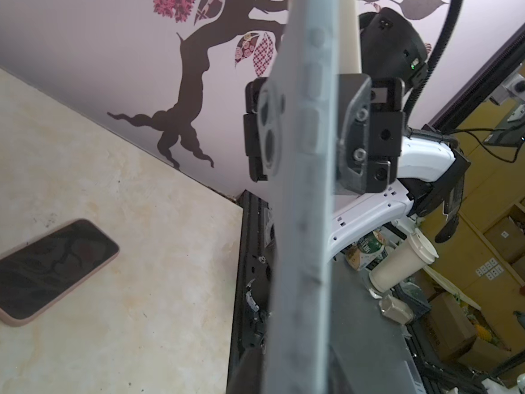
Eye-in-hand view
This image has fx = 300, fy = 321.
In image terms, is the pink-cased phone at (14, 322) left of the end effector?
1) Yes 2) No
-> 1
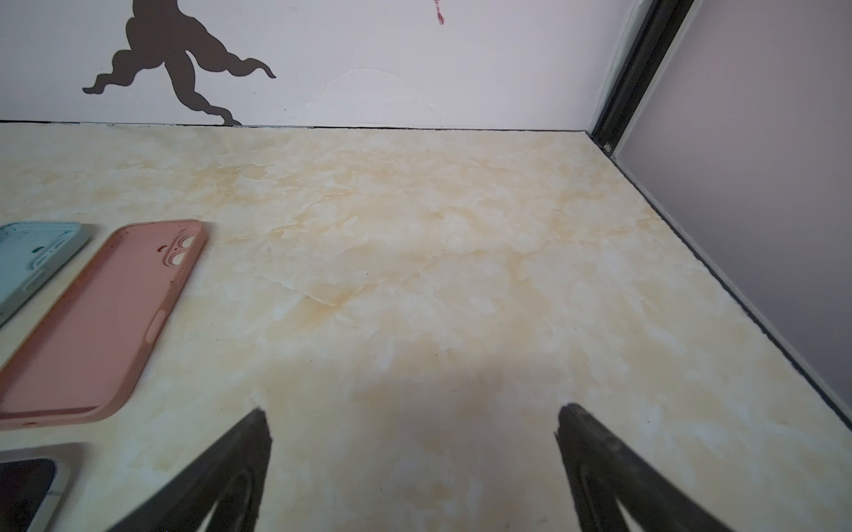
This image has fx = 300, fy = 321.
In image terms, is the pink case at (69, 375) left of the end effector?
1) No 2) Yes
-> 2
